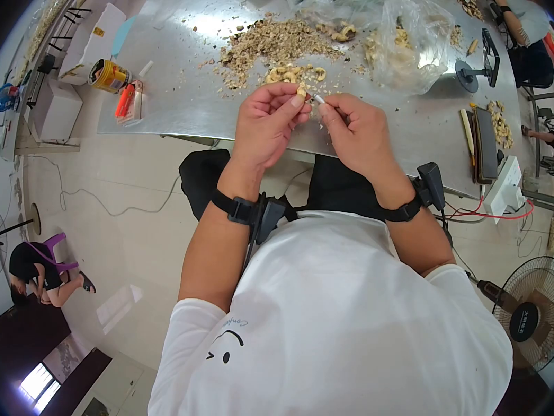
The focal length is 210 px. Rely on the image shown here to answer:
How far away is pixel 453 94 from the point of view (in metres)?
0.297

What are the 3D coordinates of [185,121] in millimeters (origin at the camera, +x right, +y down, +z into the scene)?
(-169, -158, 342)

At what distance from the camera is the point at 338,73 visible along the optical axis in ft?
1.028

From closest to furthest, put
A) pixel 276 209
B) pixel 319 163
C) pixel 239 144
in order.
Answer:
pixel 239 144 → pixel 276 209 → pixel 319 163

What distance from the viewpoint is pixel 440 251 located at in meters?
0.258

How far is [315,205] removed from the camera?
458 mm

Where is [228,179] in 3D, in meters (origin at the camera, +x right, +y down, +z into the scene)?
(-0.069, -0.040, 0.298)

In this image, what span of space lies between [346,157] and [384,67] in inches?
6.35

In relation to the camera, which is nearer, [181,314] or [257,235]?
[181,314]

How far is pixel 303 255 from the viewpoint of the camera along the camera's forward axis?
280mm

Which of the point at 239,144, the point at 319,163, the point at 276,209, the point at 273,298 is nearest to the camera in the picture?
the point at 273,298

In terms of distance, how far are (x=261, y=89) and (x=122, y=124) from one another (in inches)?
12.66

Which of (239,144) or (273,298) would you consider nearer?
(273,298)

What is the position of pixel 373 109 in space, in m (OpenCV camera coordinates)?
(0.118, -0.123, 0.223)

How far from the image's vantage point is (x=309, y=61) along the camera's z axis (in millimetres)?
314

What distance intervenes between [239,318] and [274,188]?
2.910 feet

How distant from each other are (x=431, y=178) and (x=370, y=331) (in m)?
0.219

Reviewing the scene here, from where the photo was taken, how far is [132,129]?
0.354 m

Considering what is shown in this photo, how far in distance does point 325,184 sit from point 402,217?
206 millimetres

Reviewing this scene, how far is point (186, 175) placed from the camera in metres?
0.538

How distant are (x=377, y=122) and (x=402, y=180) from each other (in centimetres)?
8.8

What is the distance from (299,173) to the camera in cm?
105.3
